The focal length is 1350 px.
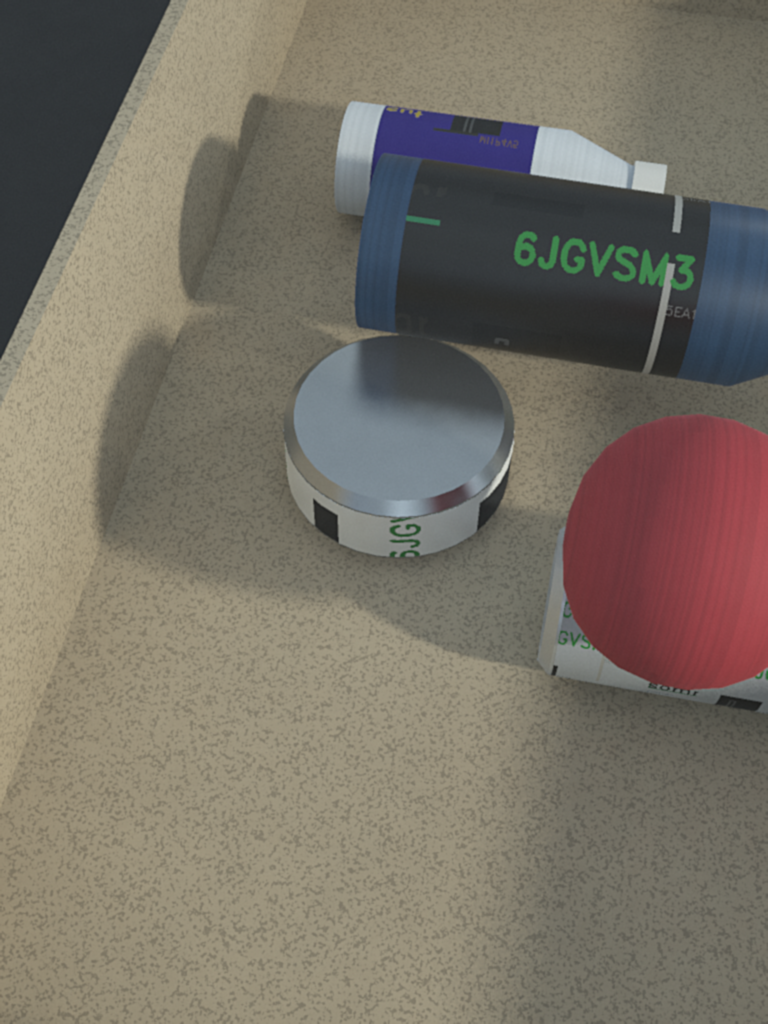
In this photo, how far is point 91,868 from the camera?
433mm

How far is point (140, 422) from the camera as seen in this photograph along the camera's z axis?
528mm

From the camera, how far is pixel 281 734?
460 mm

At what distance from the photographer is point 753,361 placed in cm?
48.0

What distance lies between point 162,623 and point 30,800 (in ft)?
0.252

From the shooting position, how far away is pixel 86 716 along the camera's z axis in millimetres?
464

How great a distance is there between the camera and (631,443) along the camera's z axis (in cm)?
38.1

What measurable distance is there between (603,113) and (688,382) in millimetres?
167

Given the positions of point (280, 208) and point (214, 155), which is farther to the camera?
point (280, 208)

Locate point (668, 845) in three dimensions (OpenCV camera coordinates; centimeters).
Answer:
(9.2, 10.8, 43.9)

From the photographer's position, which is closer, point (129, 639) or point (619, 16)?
point (129, 639)

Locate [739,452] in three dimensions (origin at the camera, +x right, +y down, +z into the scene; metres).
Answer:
(0.096, -0.016, 0.368)

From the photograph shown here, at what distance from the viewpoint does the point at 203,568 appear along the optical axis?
0.498 metres

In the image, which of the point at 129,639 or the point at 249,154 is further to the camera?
the point at 249,154

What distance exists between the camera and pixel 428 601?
19.30 inches

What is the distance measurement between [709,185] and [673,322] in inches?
6.71

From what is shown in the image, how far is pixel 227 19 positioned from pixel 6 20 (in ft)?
0.621
